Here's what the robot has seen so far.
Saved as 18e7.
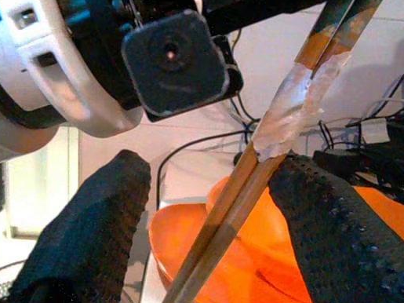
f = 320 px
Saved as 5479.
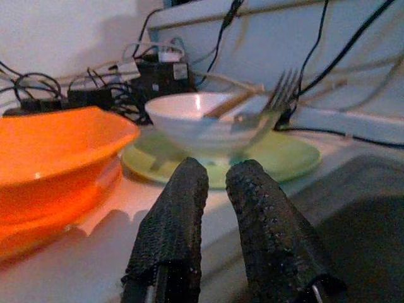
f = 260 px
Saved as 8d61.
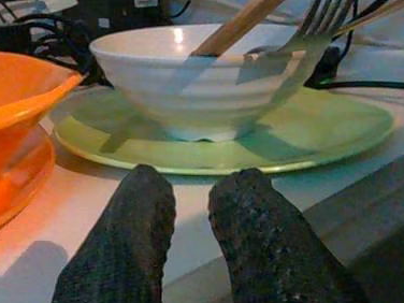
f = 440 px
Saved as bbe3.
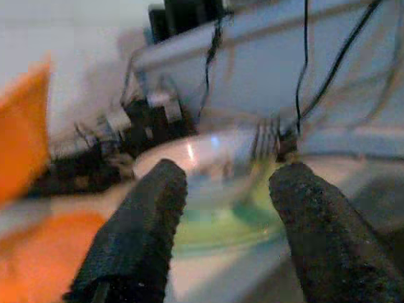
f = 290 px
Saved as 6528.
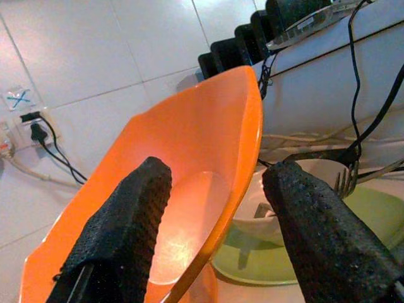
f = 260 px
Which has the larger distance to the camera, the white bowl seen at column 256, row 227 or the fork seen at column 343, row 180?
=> Of the two, the white bowl seen at column 256, row 227 and the fork seen at column 343, row 180, the farther is the white bowl.
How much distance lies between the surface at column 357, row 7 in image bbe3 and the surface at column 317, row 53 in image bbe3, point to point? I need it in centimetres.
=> distance from the surface at column 357, row 7 in image bbe3 to the surface at column 317, row 53 in image bbe3 is roughly 7.2 cm
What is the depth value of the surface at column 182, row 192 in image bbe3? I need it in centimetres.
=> In camera coordinates, the surface at column 182, row 192 in image bbe3 has a depth of 9.8 cm.
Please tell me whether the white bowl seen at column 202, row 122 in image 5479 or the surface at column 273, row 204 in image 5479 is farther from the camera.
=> From the camera's viewpoint, the farther of the white bowl seen at column 202, row 122 in image 5479 and the surface at column 273, row 204 in image 5479 is the white bowl seen at column 202, row 122 in image 5479.
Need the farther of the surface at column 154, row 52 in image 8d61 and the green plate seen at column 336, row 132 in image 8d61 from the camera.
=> Between the green plate seen at column 336, row 132 in image 8d61 and the surface at column 154, row 52 in image 8d61, the one that lies farther from the camera is the surface at column 154, row 52 in image 8d61.
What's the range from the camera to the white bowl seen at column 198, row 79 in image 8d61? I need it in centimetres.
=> The distance from the camera to the white bowl seen at column 198, row 79 in image 8d61 is 23.9 cm.
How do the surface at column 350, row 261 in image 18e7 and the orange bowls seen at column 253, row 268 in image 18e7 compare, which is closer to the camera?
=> Checking the surface at column 350, row 261 in image 18e7 against the orange bowls seen at column 253, row 268 in image 18e7, the one with less depth is the surface at column 350, row 261 in image 18e7.
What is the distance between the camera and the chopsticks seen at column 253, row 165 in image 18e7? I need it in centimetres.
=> Relative to the camera, the chopsticks seen at column 253, row 165 in image 18e7 sits at a depth of 9.6 cm.
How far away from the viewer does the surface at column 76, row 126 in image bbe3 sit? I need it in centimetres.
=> The surface at column 76, row 126 in image bbe3 is at a depth of 70.9 cm.
